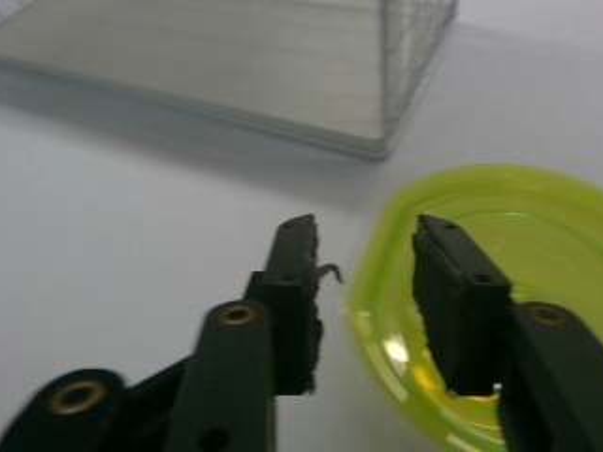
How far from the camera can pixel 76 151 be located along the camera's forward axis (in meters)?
0.296

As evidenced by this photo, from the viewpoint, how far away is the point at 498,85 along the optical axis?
0.261 m

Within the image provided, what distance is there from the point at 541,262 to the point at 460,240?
128 millimetres

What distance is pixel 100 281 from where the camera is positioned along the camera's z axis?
0.231 meters

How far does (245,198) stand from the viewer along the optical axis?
245mm

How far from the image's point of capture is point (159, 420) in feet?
0.211

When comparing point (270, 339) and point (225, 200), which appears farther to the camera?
point (225, 200)

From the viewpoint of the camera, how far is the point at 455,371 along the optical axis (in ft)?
0.248

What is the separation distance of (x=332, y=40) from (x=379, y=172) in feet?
0.394

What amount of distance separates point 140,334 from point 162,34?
24.6cm

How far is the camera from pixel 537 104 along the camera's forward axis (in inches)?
9.68

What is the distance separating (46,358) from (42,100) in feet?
0.733

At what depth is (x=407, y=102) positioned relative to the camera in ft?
0.839

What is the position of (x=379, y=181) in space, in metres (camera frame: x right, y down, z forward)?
(0.046, -0.026, 0.235)

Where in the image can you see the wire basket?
(404,85)

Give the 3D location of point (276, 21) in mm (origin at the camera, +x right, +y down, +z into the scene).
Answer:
(-19, -160, 321)

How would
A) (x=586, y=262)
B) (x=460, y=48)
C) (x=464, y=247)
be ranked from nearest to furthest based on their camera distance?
(x=464, y=247) < (x=586, y=262) < (x=460, y=48)

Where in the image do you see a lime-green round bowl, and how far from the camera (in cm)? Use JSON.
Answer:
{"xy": [592, 283], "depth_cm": 18.0}

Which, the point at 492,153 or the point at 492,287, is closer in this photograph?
the point at 492,287
